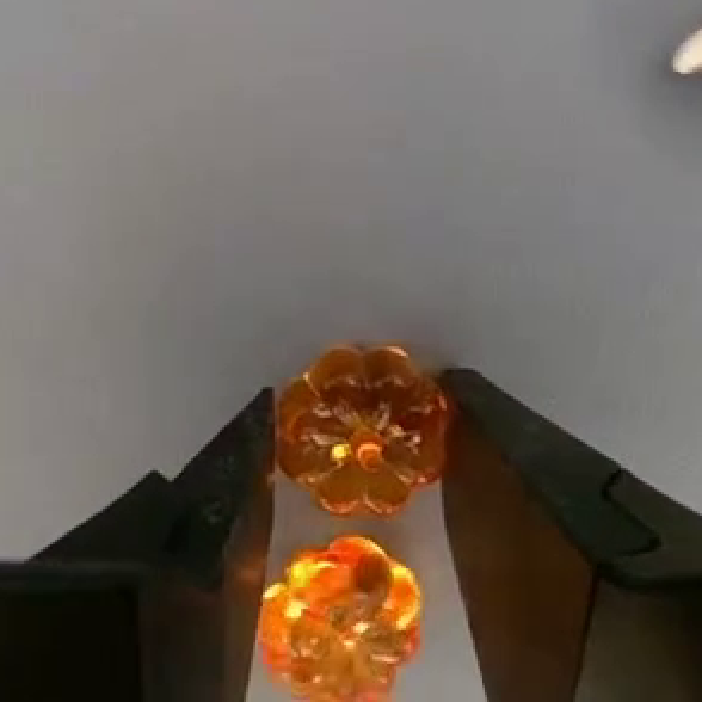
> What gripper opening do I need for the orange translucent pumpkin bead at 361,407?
2 cm
